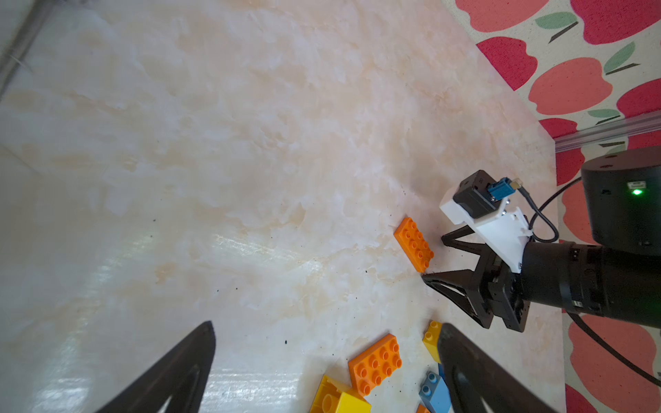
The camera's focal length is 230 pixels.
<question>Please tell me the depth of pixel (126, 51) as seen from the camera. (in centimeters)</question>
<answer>Approximately 17.0 cm.</answer>
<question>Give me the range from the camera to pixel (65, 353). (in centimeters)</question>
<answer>Approximately 13.9 cm.</answer>
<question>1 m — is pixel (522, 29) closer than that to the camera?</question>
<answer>Yes.</answer>
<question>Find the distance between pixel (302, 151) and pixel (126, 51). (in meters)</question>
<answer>Approximately 0.151 m.</answer>
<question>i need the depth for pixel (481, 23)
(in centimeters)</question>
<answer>Approximately 47.6 cm.</answer>
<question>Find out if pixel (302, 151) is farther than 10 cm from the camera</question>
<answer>Yes.</answer>
